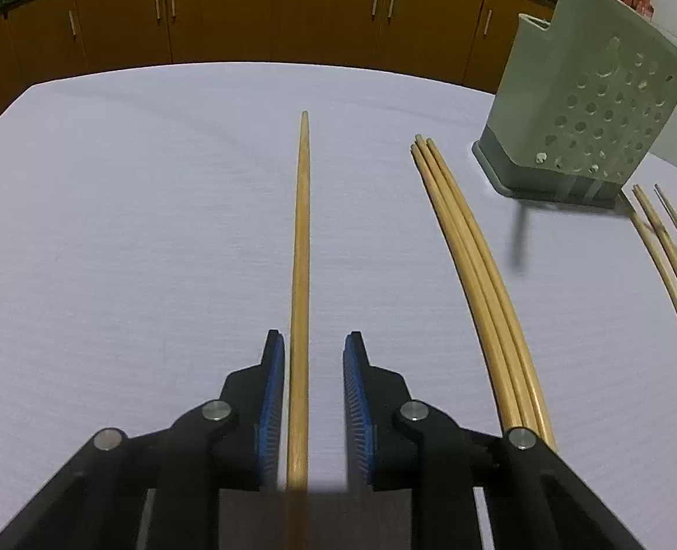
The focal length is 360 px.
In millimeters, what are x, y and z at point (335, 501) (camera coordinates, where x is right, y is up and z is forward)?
(0, -75, 102)

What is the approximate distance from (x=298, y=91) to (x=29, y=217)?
0.218m

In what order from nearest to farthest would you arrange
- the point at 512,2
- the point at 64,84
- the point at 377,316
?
the point at 377,316 < the point at 64,84 < the point at 512,2

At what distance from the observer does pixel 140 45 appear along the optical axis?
98.3cm

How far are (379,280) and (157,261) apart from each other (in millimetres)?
101

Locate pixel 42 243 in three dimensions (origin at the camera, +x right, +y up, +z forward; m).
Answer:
(-0.159, 0.015, 0.144)

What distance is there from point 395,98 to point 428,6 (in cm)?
111.7

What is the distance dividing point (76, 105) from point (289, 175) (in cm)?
22.8

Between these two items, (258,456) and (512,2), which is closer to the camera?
(258,456)

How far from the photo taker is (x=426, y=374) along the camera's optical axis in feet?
0.438

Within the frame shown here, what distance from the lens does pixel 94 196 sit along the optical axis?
0.552 feet

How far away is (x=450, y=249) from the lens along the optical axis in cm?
17.5

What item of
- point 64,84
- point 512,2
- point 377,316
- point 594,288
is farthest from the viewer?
point 512,2

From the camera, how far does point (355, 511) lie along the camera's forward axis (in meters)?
0.100

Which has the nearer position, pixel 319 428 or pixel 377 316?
pixel 319 428

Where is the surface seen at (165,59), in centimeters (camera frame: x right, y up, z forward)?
(-64.4, 81.1, 105.7)

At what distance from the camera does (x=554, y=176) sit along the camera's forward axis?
200mm

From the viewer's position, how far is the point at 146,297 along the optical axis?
5.41 inches

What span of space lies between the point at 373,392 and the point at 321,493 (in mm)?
47

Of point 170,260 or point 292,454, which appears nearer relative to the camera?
point 292,454

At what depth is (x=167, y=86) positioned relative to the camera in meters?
0.251

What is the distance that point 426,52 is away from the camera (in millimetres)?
1150

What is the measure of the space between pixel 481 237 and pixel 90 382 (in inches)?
7.63
